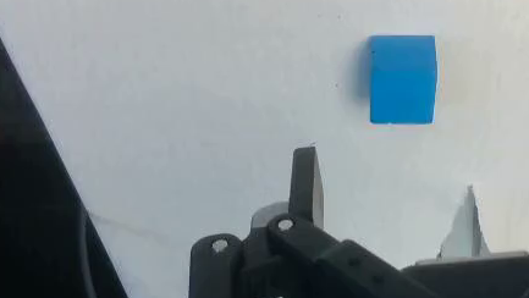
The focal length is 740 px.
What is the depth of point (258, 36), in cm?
58.7
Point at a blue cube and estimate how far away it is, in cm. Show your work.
Position in the image: (403, 66)
Edge pixels: (403, 36), (403, 122)
Size in pixels = 122 - 36 = 86 px
Physical size ≈ 6.7 cm
Distance = focal length × physical size / size in pixels = 740 × 6.7 / 86 = 57.7 cm
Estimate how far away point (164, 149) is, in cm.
67.1
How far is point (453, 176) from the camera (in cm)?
68.7
